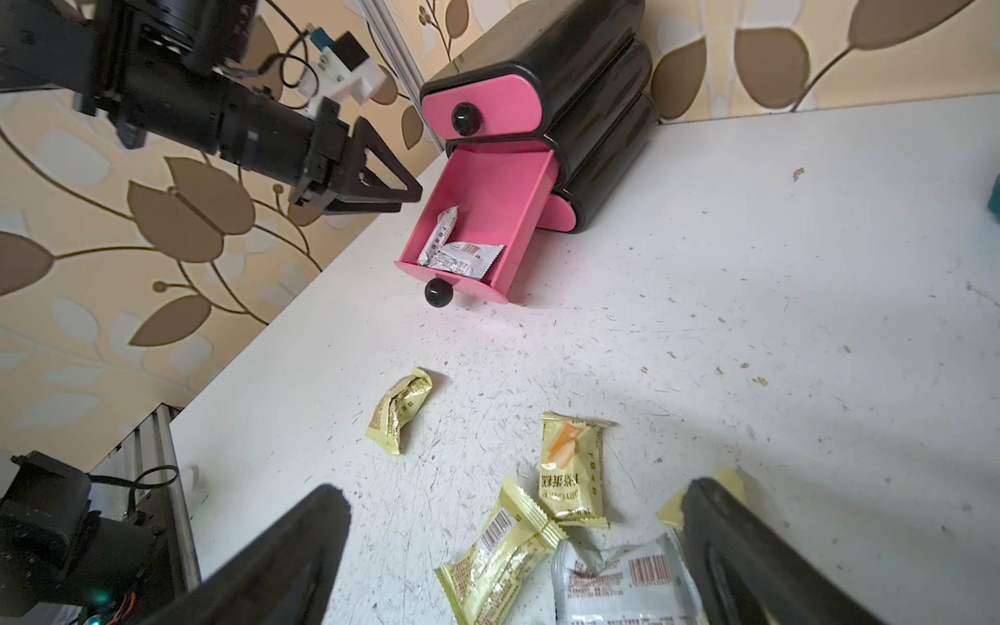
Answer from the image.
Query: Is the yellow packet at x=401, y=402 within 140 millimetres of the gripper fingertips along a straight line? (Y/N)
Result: N
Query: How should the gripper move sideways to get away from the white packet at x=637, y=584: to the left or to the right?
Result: Left
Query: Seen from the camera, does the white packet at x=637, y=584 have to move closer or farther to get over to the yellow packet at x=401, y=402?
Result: Farther
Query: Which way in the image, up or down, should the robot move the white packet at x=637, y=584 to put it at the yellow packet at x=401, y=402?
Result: Up
